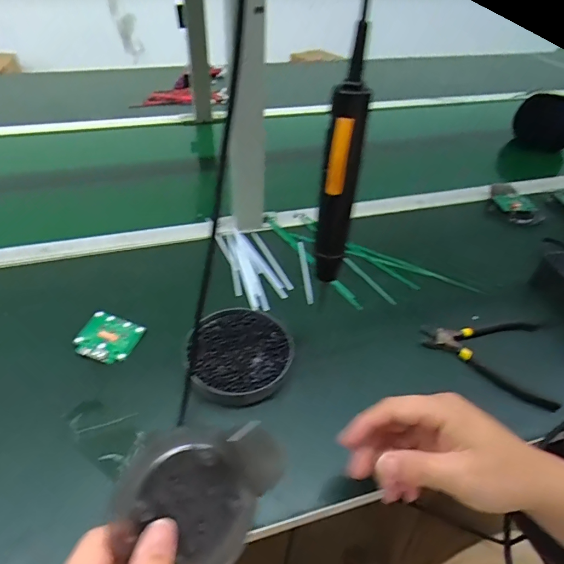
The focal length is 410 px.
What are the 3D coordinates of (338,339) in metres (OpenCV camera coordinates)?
(0.065, 0.066, 0.477)

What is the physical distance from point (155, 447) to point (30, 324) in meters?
0.242

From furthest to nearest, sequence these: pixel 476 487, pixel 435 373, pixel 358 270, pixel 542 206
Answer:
1. pixel 542 206
2. pixel 358 270
3. pixel 435 373
4. pixel 476 487

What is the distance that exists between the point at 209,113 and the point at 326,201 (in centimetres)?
70.4

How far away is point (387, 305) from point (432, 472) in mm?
265

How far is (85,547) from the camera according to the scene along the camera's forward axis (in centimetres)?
22.4

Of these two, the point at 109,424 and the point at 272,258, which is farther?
the point at 272,258

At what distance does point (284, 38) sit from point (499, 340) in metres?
0.421

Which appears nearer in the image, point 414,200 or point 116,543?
point 116,543

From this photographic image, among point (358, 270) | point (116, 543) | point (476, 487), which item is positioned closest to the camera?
point (116, 543)

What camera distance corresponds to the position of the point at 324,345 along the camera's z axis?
0.468m

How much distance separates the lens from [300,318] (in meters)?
0.505

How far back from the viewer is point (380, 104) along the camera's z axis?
3.808 feet

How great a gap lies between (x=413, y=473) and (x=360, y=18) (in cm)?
32.4

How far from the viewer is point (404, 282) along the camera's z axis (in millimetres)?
561

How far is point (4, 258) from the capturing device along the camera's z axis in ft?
1.824

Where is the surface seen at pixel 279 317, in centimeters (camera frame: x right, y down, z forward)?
(-0.3, 4.2, 49.8)

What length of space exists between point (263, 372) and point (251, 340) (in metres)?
0.043

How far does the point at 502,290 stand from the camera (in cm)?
55.1

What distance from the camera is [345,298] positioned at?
1.768 ft

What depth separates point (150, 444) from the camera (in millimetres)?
385

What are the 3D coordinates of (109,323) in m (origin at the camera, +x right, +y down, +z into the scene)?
(-0.196, 0.048, 0.472)

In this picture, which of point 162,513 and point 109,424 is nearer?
point 162,513
